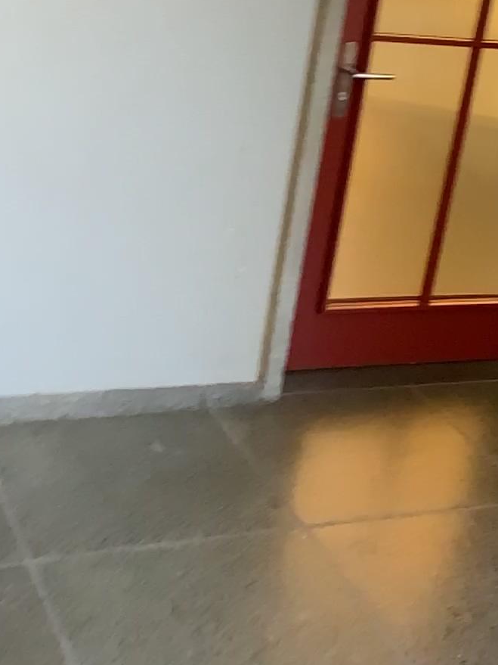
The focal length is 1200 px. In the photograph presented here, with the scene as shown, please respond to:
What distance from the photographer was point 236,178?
11.0 feet

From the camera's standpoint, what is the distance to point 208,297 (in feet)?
11.4

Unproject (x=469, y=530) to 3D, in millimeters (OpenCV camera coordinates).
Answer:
(567, 505, 3169)

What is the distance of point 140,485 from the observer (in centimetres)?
315

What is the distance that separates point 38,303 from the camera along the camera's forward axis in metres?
3.27

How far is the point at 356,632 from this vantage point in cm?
271

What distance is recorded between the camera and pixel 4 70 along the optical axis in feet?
9.71

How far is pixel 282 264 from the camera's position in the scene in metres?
3.52

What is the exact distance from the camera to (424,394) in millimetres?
3902

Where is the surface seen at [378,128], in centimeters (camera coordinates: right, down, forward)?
(40, -63, 366)

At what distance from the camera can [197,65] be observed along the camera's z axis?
316 centimetres

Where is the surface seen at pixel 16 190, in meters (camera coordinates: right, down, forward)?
(-0.61, -0.37, 3.11)
